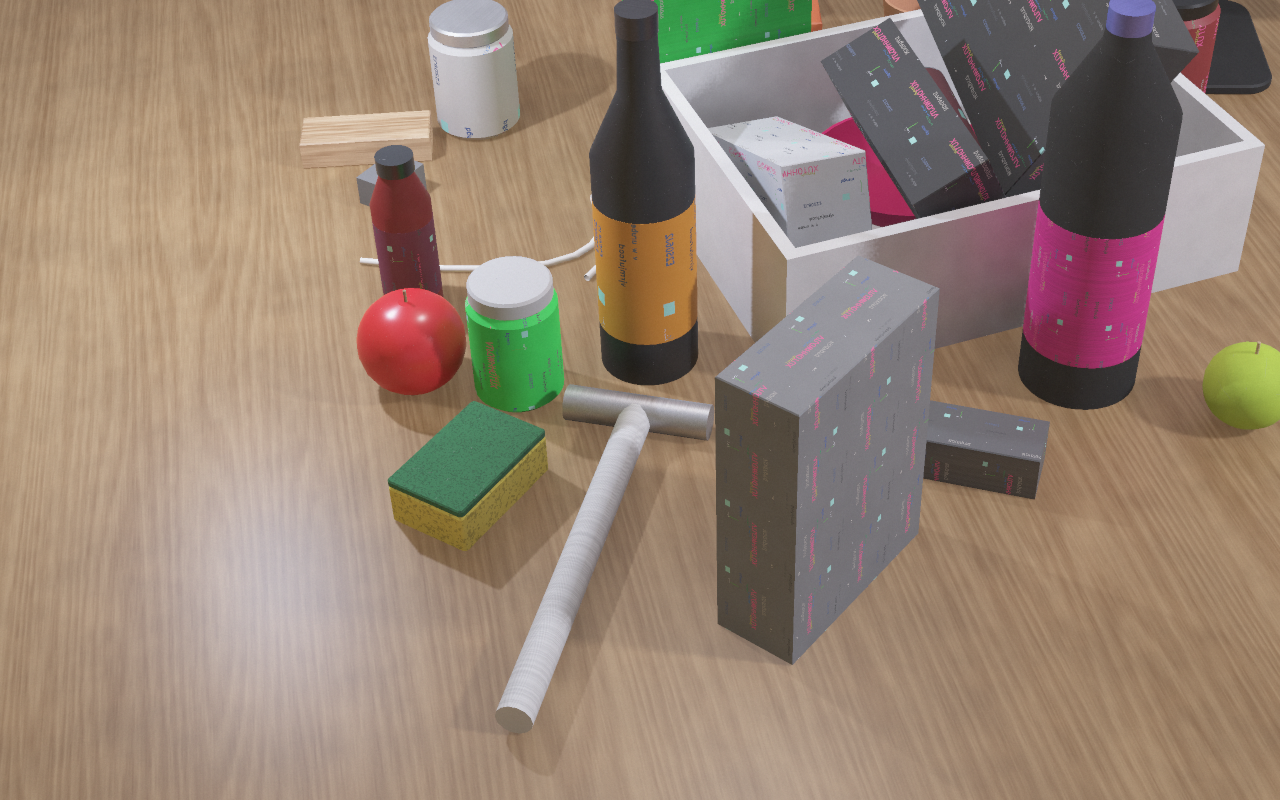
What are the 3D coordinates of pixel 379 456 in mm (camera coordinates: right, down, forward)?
(-193, 42, 1356)

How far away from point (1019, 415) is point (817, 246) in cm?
19.9

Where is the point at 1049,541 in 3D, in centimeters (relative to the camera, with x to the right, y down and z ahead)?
(28.2, 9.8, 126.4)

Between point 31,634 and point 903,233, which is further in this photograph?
point 903,233

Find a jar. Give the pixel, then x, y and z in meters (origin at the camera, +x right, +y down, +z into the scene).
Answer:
[473,69], at (-0.148, -0.295, 1.634)

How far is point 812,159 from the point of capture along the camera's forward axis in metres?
1.372

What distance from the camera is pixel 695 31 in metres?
1.540

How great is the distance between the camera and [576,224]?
157.8 centimetres

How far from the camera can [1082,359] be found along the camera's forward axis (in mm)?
1339

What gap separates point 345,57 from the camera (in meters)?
1.814

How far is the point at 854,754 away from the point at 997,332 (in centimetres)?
44.1

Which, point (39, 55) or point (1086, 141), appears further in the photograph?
point (39, 55)

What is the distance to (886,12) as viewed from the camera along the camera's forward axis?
166.7cm

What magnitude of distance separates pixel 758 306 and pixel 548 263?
20.7cm

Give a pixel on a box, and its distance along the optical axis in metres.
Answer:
(801, 177), 1.370 metres

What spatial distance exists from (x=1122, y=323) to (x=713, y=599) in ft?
1.193

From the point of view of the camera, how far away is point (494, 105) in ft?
5.456

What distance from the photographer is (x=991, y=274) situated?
1.402 meters

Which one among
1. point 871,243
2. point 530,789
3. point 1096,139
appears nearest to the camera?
point 530,789
